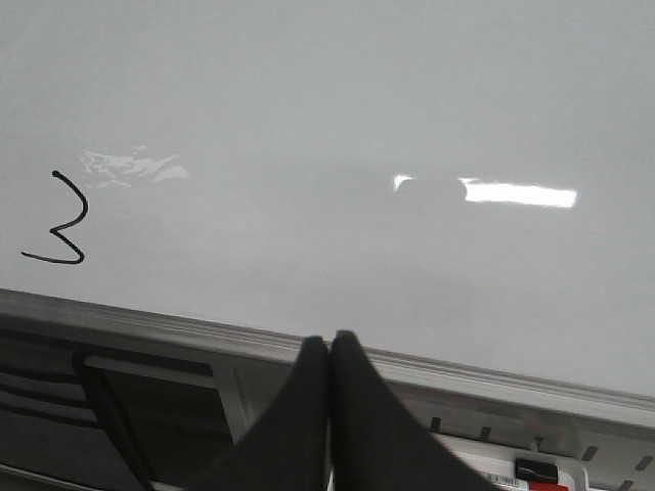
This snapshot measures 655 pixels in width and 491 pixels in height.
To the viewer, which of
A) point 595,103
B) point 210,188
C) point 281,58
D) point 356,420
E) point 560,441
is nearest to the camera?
point 356,420

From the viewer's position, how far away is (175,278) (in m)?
0.342

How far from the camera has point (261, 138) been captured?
0.316 m

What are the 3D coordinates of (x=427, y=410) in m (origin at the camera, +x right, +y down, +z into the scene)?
(0.077, 0.142, 0.406)

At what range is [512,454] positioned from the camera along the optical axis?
412 mm

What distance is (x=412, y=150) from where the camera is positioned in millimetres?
298

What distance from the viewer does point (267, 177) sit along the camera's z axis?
0.319m

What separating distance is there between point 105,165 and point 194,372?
7.90 inches

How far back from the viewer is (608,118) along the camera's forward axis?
0.274m

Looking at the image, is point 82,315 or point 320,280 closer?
point 320,280

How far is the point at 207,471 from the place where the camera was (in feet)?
0.221

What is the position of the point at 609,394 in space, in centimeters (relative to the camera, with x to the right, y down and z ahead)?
(16.2, 9.3, 29.5)

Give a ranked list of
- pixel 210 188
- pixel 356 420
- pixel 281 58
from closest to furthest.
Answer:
pixel 356 420
pixel 281 58
pixel 210 188

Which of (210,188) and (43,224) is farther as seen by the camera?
(43,224)

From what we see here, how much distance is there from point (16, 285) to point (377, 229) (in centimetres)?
26.8

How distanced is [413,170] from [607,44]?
120 millimetres

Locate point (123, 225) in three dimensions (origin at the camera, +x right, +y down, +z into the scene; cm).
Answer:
(-14.3, -0.6, 34.5)

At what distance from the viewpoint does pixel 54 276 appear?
361 mm

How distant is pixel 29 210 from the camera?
360 mm

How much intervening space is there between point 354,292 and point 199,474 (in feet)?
1.363

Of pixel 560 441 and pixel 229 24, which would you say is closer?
pixel 229 24

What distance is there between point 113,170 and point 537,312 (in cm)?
28.7

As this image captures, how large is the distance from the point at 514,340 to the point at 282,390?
9.68 inches
